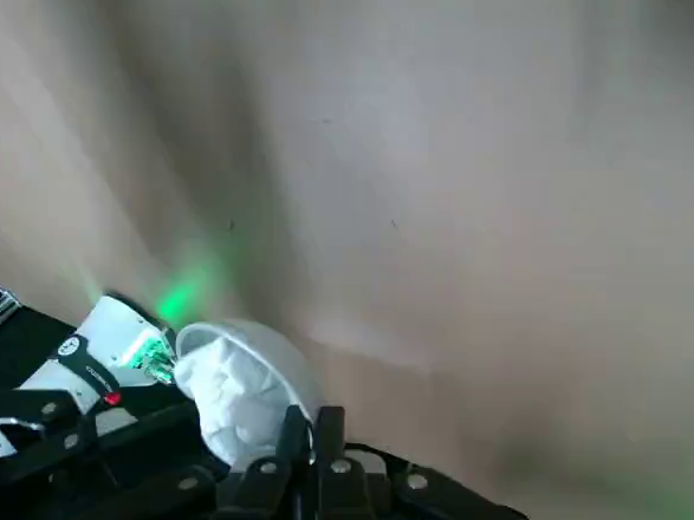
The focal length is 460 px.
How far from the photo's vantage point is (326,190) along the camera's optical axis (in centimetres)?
40.3

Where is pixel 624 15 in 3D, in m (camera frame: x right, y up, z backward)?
(0.137, 0.120, -0.227)

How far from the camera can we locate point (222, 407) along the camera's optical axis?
0.162 meters

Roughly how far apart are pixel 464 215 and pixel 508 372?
20.2cm

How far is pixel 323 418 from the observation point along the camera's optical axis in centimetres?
13.4

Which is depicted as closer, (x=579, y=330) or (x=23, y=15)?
(x=579, y=330)

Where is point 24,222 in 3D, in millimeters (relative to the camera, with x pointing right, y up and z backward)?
(-564, 65, -790)

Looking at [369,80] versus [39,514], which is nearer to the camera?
[39,514]

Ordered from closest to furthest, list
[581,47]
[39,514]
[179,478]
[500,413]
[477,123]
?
1. [179,478]
2. [39,514]
3. [581,47]
4. [477,123]
5. [500,413]

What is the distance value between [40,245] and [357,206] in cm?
72.1

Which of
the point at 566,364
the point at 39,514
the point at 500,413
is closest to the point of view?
the point at 39,514

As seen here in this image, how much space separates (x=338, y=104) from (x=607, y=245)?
0.214 metres

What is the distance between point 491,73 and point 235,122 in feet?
0.717

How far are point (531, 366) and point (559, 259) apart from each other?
5.78 inches

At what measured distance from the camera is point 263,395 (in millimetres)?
160

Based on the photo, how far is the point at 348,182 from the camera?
0.385 m

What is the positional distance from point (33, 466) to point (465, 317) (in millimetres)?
351

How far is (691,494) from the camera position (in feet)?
1.547

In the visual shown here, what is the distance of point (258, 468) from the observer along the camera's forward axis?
106 millimetres

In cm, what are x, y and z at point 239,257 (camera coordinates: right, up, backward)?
(-12.8, 0.3, -54.4)

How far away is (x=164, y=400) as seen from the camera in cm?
85.8

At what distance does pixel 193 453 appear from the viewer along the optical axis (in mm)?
209

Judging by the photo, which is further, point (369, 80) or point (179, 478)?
point (369, 80)
